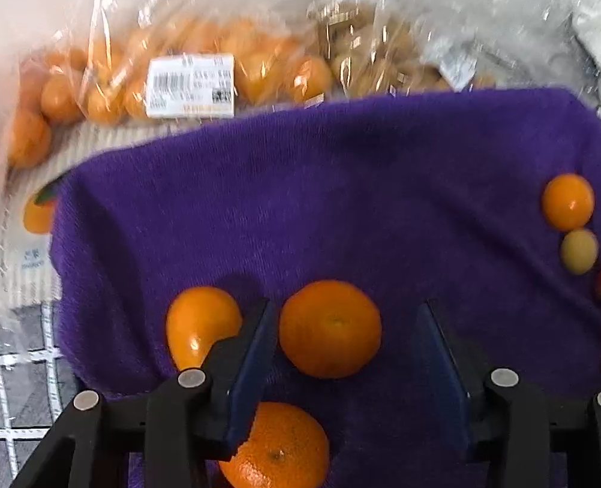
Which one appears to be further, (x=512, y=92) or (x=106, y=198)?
(x=512, y=92)

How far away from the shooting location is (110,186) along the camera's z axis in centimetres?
16.0

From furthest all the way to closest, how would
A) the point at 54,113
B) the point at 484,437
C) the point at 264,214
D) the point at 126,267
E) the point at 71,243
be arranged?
the point at 54,113, the point at 264,214, the point at 126,267, the point at 71,243, the point at 484,437

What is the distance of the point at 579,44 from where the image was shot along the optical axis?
0.843ft

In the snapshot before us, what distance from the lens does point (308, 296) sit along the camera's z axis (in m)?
0.14

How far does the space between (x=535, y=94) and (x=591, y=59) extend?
0.16 meters

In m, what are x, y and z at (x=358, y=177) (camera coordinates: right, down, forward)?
(0.031, -0.036, 0.195)

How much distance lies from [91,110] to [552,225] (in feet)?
1.00

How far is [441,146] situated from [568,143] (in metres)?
0.11

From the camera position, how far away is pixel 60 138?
0.708 ft

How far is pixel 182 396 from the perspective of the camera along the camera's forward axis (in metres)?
0.07

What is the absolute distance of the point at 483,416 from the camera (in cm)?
6.6

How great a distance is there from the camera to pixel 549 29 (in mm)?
246

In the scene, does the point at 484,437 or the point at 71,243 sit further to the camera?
the point at 71,243

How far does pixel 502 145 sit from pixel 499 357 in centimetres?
13.5

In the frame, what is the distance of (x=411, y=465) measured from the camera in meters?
0.14

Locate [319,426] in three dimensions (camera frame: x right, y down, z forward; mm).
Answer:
(5, 70, 128)

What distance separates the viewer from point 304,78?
0.22 metres

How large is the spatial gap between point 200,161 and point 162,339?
3.34 inches

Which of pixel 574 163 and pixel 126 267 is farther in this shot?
pixel 574 163

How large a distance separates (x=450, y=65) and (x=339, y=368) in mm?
201

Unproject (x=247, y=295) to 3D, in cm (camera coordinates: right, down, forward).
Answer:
(-2.5, 2.4, 16.7)

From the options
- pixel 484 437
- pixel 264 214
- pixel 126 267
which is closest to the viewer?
pixel 484 437
